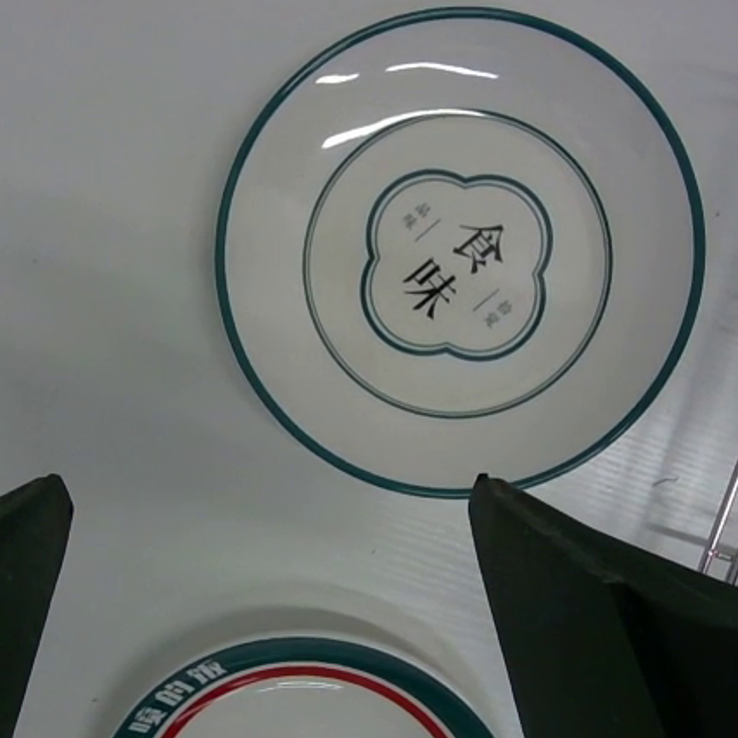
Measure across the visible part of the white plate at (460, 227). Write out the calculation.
Real size ≈ 20.2 cm
Edges: (216, 252), (702, 252)
Size in the image = 702 − 216 = 486 px
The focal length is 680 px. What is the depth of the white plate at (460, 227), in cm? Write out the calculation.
Depth = focal length × real size / size in the image = 680 × 20.2 / 486 = 28.3 cm
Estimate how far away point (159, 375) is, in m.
0.307
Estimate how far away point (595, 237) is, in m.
0.290
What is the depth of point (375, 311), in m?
0.297
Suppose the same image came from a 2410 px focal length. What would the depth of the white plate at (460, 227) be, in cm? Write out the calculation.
Depth = focal length × real size / size in the image = 2410 × 20.2 / 486 = 100.2 cm
